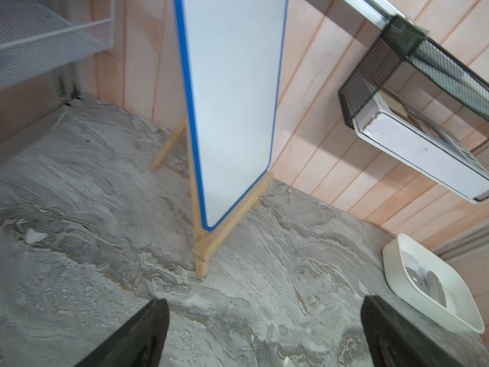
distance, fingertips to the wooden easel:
19.7cm.
